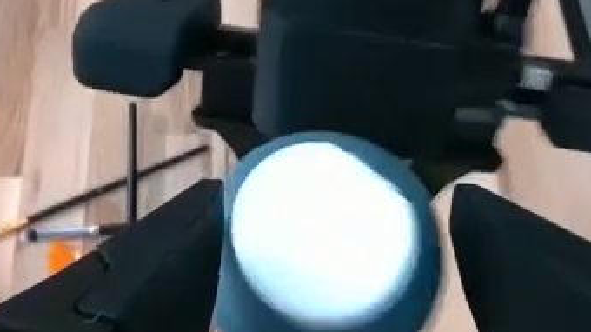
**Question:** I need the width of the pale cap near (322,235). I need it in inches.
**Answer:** 1.1in

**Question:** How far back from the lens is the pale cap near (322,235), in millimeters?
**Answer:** 82mm

